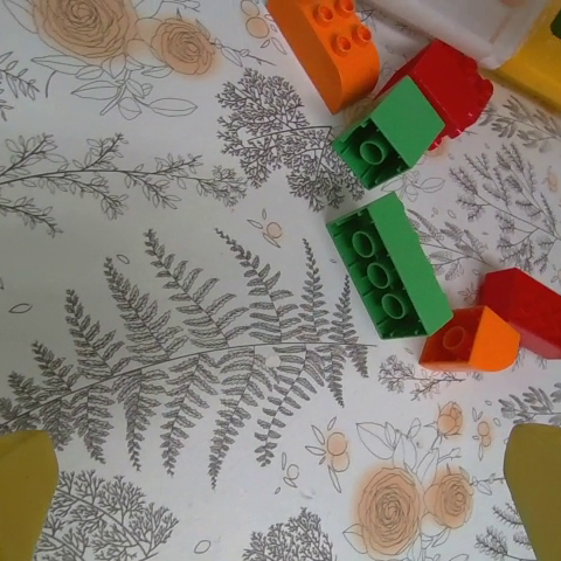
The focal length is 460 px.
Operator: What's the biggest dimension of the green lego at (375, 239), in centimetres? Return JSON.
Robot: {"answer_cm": 6.2}
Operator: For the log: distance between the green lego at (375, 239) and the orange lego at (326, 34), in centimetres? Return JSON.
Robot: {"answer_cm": 10.2}
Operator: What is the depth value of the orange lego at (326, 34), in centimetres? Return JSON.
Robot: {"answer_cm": 21.6}
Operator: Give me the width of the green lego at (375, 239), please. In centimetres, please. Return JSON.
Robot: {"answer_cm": 3.6}
